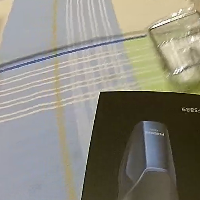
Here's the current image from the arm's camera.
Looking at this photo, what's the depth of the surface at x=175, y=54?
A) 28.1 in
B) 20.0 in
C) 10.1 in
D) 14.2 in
C

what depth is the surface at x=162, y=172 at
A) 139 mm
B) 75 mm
A

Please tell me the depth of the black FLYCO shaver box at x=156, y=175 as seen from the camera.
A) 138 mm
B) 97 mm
A

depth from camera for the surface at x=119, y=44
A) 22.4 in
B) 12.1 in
B

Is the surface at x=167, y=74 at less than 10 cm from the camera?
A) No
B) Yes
A

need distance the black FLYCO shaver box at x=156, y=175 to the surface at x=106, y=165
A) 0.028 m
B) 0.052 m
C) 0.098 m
A

